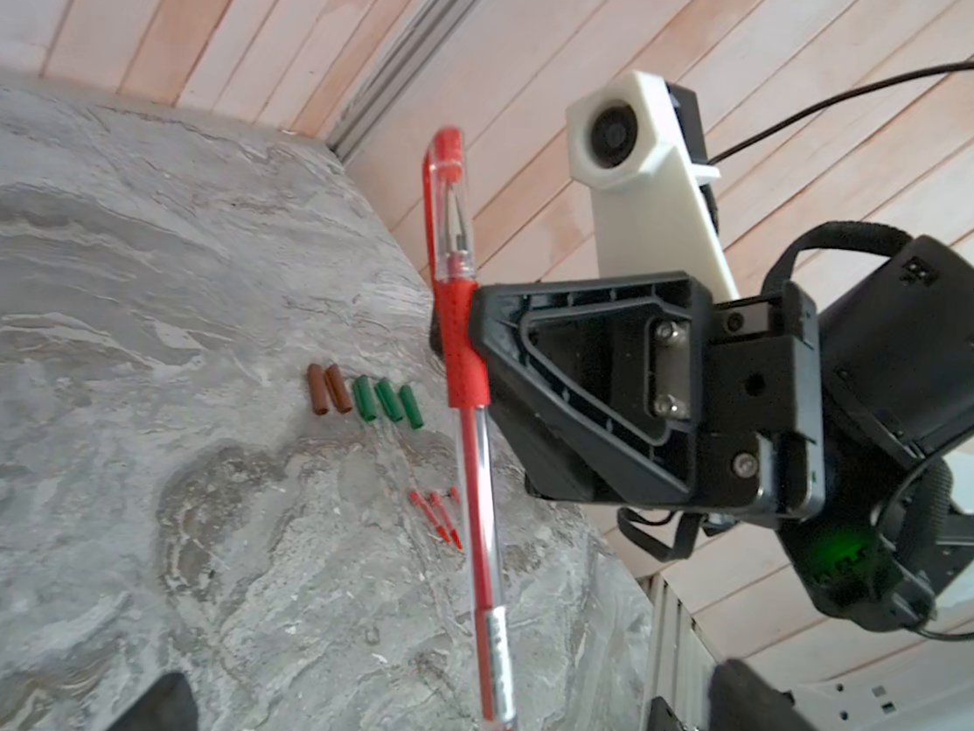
Q: how far from the red pen at [448, 214] are the gripper tips right now
Report lengths in cm.
A: about 10.0 cm
